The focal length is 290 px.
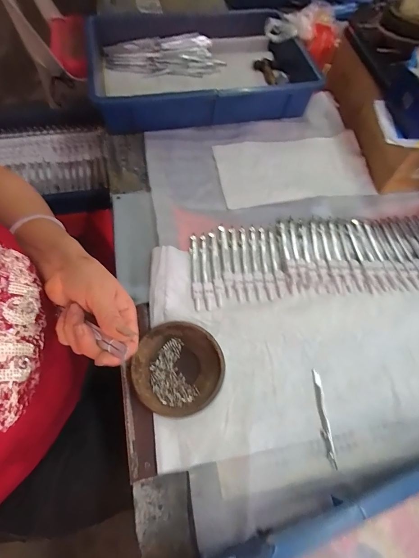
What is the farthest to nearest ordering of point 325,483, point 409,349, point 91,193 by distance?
point 91,193, point 409,349, point 325,483

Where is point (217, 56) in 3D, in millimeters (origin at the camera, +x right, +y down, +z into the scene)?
(18, -515, 675)

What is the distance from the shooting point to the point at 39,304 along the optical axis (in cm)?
29.3

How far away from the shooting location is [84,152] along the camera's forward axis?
679mm

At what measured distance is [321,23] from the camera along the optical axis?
1.994 feet

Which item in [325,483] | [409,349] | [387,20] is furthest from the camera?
[387,20]

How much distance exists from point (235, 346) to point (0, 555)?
100.1 centimetres

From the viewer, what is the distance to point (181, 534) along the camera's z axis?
12.04 inches

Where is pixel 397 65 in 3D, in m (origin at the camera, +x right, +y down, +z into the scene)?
(0.301, -0.343, 0.469)

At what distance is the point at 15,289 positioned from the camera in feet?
0.892

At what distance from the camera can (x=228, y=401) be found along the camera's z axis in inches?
14.17

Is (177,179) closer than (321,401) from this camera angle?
No

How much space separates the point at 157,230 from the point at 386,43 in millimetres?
495

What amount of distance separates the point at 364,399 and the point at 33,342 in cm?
39.1

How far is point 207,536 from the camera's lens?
300 millimetres

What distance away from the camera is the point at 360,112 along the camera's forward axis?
57.1 cm

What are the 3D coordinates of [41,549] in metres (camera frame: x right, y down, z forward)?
(-0.459, 0.742, 0.799)

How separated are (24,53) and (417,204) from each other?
2.686m

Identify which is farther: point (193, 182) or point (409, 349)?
point (193, 182)

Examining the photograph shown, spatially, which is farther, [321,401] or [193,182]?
[193,182]

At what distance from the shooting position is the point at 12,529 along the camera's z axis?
0.387 m

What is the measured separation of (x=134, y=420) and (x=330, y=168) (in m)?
0.529

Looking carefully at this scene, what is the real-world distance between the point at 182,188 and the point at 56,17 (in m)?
1.270
